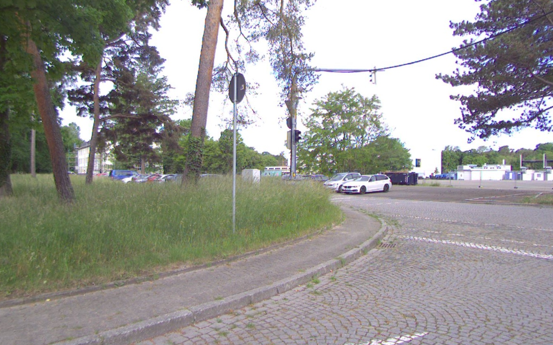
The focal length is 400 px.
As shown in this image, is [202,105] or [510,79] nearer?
[202,105]

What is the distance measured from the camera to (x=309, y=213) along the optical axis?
10.7m

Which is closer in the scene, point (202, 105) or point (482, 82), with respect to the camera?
point (202, 105)

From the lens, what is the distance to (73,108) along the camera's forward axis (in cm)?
2877

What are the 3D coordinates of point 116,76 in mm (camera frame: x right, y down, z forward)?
(-11957, -6854, 29047)

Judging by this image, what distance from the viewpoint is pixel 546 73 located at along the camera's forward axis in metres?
24.0

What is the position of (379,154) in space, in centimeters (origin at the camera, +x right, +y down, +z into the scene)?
(1124, -193, 4594)

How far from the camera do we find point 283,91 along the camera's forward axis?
54.1 feet

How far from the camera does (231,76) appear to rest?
7.91 meters

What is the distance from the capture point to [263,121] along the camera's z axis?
15.8m

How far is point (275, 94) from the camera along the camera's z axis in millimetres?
16503

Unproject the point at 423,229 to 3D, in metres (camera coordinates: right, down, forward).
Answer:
(4.00, 1.52, 11.51)

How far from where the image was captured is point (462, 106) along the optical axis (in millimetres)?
28390

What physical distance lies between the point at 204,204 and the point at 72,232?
273 centimetres

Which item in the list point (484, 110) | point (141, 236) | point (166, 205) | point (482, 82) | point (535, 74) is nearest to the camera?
point (141, 236)

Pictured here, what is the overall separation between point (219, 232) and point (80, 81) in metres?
24.9

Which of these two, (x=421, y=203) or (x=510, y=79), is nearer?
(x=421, y=203)

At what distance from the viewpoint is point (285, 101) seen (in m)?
16.2

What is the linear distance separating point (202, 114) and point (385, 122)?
1430 inches

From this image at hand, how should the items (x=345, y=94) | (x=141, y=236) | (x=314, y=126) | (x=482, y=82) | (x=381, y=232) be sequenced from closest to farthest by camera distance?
(x=141, y=236)
(x=381, y=232)
(x=482, y=82)
(x=314, y=126)
(x=345, y=94)

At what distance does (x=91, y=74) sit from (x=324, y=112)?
2530cm

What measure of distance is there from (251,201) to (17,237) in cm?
454

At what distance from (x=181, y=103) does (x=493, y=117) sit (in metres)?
24.4
